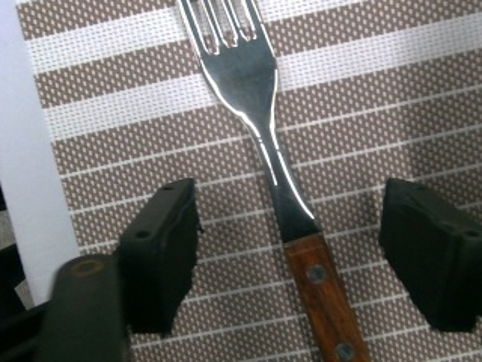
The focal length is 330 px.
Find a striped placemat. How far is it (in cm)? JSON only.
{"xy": [407, 101], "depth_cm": 10.8}
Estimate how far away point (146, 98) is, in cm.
10.9
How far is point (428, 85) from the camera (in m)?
0.108
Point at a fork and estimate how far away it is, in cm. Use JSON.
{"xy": [237, 62], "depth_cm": 10.6}
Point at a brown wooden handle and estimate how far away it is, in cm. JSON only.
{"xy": [330, 312], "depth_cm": 10.5}
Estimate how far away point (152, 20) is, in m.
0.106
